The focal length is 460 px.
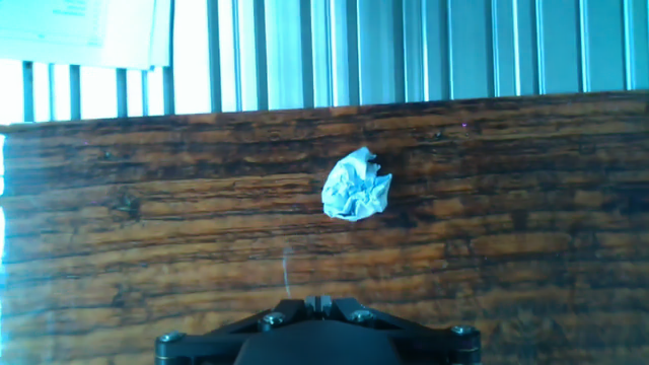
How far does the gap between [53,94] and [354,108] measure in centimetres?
25.8

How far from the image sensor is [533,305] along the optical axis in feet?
1.310

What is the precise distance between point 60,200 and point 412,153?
30.4 centimetres

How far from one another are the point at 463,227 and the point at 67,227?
0.340 metres

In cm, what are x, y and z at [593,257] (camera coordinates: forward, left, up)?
(40.1, -23.1, -6.9)

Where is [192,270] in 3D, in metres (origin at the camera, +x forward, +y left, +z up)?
(0.394, 0.116, -0.079)

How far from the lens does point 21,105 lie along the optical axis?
393 millimetres

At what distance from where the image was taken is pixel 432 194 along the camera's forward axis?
0.398 metres

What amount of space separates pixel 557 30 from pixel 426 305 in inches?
10.44

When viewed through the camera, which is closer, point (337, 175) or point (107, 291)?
point (337, 175)

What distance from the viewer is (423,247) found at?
39.8 centimetres

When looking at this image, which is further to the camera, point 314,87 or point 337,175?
point 314,87

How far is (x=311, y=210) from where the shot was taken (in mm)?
396

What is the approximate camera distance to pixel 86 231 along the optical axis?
39.3cm

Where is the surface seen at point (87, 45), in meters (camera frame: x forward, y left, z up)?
(0.394, 0.205, 0.114)

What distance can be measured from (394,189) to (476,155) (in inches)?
3.00

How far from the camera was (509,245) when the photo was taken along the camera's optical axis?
0.399m

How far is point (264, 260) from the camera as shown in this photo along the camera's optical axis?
0.395 m

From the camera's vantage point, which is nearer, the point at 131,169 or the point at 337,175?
the point at 337,175

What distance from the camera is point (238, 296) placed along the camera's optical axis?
395mm

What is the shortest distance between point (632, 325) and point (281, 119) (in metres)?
0.356
